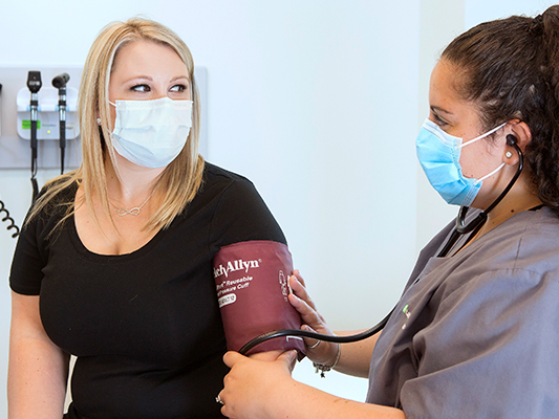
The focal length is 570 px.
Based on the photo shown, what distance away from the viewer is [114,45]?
121 centimetres

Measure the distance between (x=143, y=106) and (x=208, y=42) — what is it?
751mm

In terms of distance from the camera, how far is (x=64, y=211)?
130 centimetres

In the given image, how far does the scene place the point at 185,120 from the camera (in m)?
1.26

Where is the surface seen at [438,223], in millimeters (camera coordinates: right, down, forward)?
(541, 48, 1965)

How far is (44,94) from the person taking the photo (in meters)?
1.77

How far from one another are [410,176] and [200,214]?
3.63ft

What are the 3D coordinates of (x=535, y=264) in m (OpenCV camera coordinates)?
(0.32, 0.07, 0.74)

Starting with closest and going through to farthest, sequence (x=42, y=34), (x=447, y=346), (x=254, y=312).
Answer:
(x=447, y=346) < (x=254, y=312) < (x=42, y=34)

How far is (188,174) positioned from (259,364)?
486 millimetres

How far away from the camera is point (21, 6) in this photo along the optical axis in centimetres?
176

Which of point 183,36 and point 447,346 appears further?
point 183,36

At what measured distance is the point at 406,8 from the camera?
79.0 inches

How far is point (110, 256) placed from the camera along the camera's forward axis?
1.17 metres

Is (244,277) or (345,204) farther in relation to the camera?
(345,204)

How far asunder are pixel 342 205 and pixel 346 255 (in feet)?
0.58

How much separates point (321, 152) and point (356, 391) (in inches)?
32.0

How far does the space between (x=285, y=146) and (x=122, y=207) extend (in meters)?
0.80

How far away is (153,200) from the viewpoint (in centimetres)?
128

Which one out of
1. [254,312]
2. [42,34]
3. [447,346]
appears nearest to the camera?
[447,346]

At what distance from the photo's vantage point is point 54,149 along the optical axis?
1819 millimetres

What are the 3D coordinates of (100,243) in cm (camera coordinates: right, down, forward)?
(-39, 7, 123)

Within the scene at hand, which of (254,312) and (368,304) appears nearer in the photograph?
(254,312)
